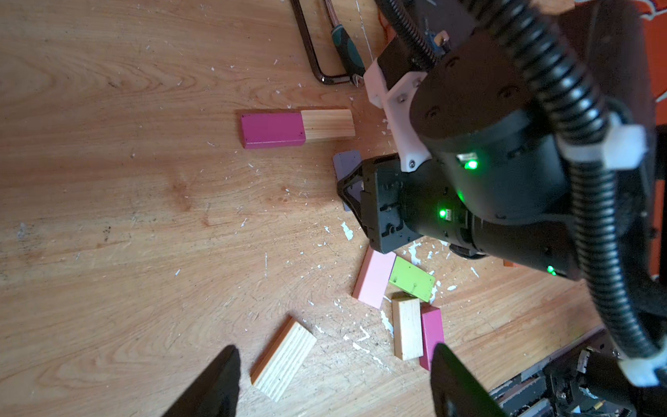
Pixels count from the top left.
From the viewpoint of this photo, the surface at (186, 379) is 22 centimeters away.
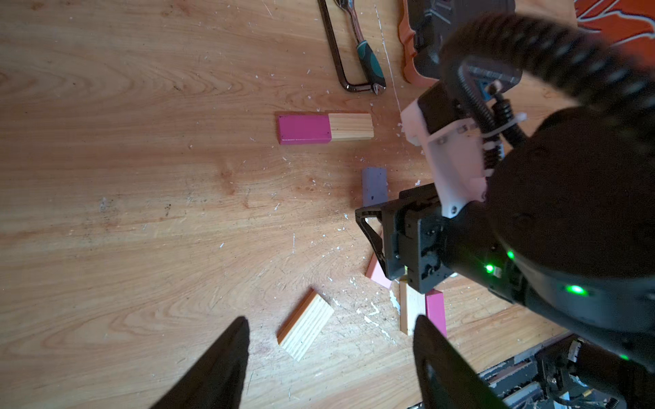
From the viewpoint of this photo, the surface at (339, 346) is 26 centimeters away.
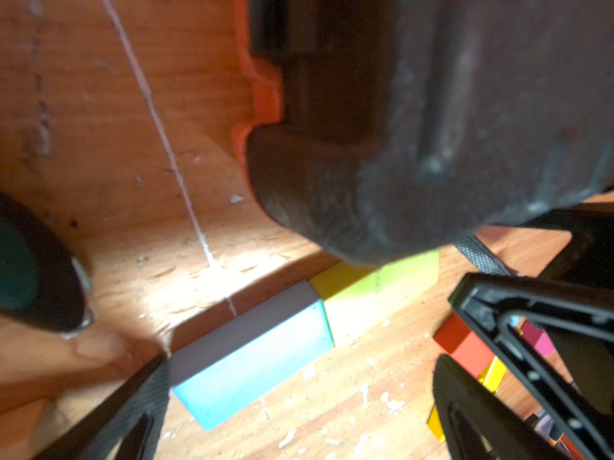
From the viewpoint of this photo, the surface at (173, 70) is 6 centimeters away.
